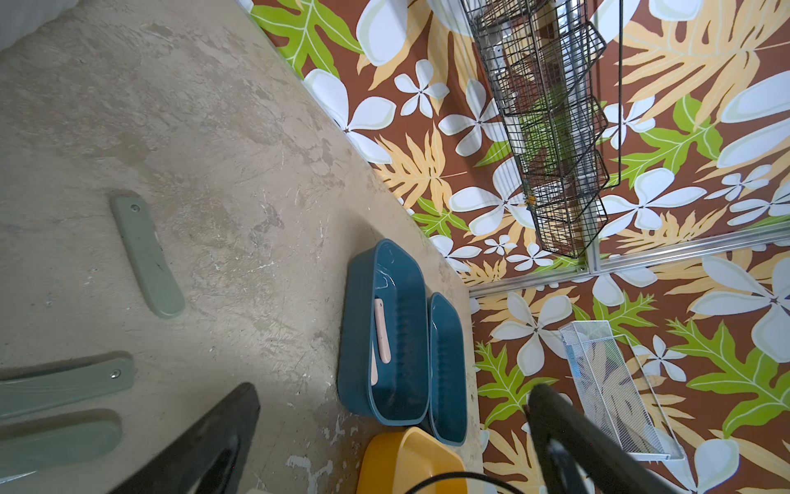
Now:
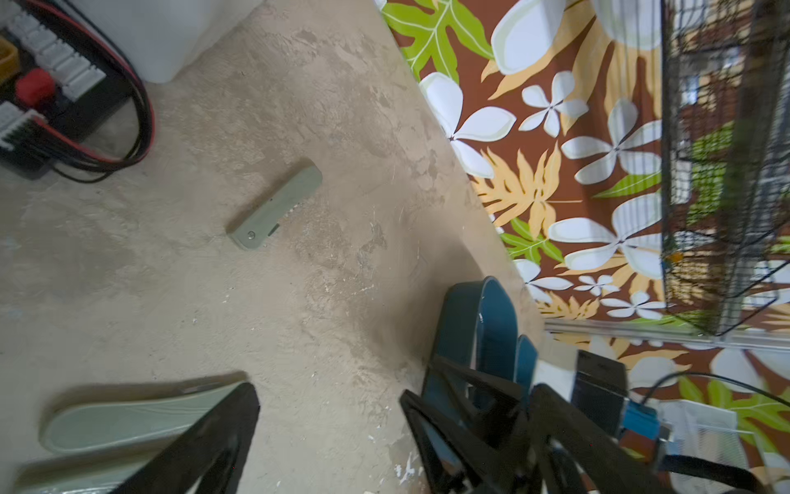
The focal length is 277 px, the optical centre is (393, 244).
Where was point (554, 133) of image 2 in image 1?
[430, 115]
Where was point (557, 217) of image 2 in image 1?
[452, 190]
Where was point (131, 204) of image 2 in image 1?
out of view
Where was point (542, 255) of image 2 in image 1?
[450, 228]
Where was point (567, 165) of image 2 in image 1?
[447, 141]
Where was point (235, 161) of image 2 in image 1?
[83, 146]
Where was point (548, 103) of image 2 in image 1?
[417, 88]
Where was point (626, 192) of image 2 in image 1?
[497, 158]
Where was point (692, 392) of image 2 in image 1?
[583, 315]
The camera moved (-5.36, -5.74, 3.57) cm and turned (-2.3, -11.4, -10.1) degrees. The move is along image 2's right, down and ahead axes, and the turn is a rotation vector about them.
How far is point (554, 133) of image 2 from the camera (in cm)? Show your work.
In image 1: (430, 115)
Lens distortion: small, but non-square pixels can throw off triangulation
Depth by eye ≈ 46.3 cm
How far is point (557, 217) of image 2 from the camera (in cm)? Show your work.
In image 1: (452, 190)
Lens distortion: small
With the camera's turn undone = (452, 190) rotated by (2.3, 11.4, 10.1) degrees = (524, 191)
Shift in x = 524 - 557 = -33 px
Pixels from centre = 524 - 393 = 131 px
Depth = (focal length · move right - pixels from centre · move ahead) / shift = (277 · (-5.36) - 131 · 3.57) / (-33) = (-1484.72 - 467.67) / (-33) = -1952.39 / (-33) = 59.2 cm
